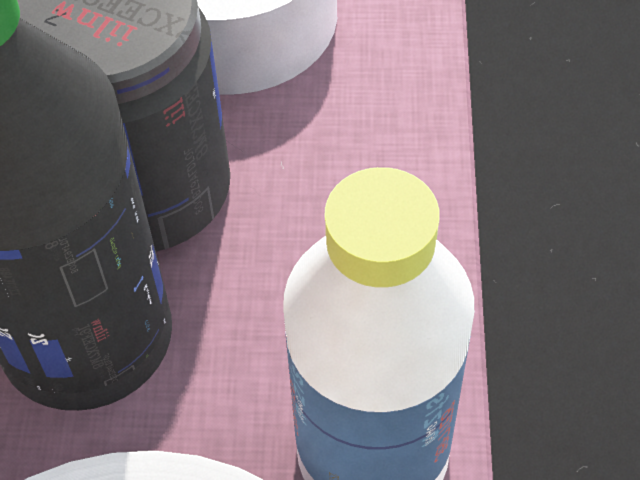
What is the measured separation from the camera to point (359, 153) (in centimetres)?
51.5

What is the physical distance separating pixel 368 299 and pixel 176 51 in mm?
134

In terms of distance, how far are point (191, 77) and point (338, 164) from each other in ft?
0.35

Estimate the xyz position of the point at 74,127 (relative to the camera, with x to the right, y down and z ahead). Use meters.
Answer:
(-0.071, -0.033, 0.343)

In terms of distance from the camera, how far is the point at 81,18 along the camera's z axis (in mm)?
414

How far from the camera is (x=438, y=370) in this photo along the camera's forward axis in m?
0.34

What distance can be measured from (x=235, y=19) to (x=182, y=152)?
0.08 meters

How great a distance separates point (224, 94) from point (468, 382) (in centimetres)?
17.6

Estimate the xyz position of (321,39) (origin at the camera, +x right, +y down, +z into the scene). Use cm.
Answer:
(0.1, -9.1, 53.9)

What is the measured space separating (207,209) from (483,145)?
1.16 metres

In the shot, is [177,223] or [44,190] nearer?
[44,190]

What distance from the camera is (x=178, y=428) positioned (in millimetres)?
445

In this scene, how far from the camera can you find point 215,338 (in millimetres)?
466

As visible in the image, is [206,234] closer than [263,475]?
No

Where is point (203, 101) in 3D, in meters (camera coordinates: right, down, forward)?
(-0.043, -0.051, 0.435)

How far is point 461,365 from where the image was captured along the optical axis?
35.5 centimetres

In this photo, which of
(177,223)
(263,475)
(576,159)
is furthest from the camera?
(576,159)

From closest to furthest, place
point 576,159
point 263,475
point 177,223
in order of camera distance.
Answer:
point 263,475
point 177,223
point 576,159

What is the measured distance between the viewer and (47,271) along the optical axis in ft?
1.21

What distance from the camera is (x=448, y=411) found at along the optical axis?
37.2 centimetres

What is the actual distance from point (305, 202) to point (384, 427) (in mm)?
164

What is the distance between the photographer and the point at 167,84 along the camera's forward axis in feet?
1.37

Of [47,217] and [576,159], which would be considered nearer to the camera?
[47,217]
